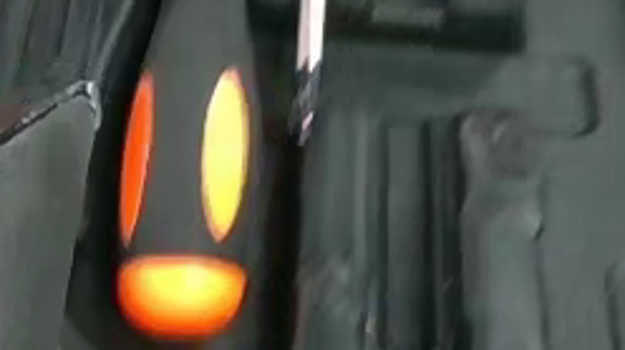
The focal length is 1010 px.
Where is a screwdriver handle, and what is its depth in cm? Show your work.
Pixel: (192, 177)
Opposite edges: (129, 122), (260, 122)
Apparent span = 260 - 129 = 131 px
Actual span ~ 2.3 cm
Depth = focal length * actual span / apparent span = 1010 * 2.3 / 131 = 17.7 cm
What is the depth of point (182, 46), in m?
0.182
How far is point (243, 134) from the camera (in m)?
0.176
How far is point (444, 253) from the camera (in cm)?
17.6
